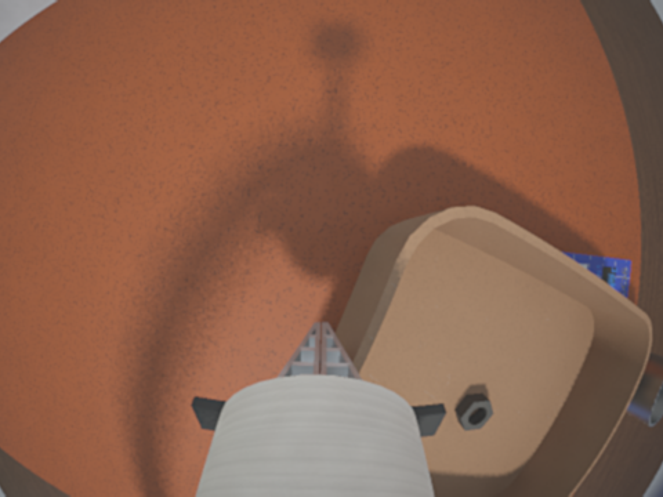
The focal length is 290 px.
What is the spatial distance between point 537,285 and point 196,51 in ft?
1.33

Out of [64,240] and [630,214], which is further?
[630,214]

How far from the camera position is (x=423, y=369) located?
0.23m

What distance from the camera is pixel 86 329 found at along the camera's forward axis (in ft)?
0.73

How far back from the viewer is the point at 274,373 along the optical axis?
0.23m

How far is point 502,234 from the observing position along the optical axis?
0.15m

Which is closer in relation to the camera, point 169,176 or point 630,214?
point 169,176

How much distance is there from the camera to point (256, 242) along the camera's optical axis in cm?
22.9

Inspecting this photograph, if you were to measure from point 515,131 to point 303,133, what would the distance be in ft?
0.68

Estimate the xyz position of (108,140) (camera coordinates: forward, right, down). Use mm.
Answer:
(221, -224, -110)

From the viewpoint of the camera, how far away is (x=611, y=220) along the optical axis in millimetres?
243

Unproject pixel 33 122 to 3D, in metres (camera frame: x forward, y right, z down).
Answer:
(0.214, -0.388, -0.168)

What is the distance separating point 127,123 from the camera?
0.727 ft

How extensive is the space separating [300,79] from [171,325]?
24.6cm

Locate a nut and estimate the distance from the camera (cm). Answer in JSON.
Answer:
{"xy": [477, 416], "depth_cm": 22.8}

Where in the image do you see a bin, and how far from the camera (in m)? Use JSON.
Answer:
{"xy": [496, 349], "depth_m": 0.234}

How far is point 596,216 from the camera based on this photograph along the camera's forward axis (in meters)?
0.24
